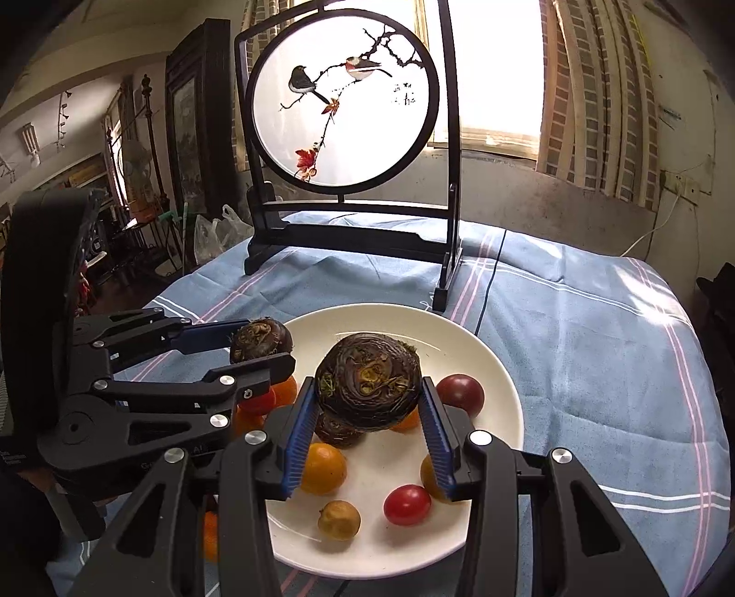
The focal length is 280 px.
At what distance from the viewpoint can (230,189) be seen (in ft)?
4.474

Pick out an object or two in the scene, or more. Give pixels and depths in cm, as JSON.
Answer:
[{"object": "white plate", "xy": [464, 340], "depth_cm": 25.5}, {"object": "black-framed round bird screen", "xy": [345, 106], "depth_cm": 31.2}]

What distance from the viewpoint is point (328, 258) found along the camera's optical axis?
0.464 m

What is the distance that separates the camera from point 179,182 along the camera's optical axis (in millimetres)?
1406

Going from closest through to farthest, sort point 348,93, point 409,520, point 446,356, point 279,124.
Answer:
1. point 409,520
2. point 446,356
3. point 348,93
4. point 279,124

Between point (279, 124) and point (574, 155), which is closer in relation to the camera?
point (279, 124)

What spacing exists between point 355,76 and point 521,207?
81.6 centimetres

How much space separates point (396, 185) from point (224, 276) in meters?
0.829

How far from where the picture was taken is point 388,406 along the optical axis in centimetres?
9.9

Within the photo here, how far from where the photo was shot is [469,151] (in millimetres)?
844

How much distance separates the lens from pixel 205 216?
139.6 centimetres

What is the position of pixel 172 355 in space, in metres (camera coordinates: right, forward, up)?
(-0.257, 0.303, -0.056)

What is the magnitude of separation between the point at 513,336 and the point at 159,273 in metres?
2.689

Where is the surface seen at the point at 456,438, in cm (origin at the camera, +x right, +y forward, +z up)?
(2.7, 7.7, -3.8)

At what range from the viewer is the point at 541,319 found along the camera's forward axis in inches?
12.32

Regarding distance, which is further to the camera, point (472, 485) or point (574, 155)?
point (574, 155)

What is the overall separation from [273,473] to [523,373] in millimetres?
261

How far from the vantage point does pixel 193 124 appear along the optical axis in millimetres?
1091
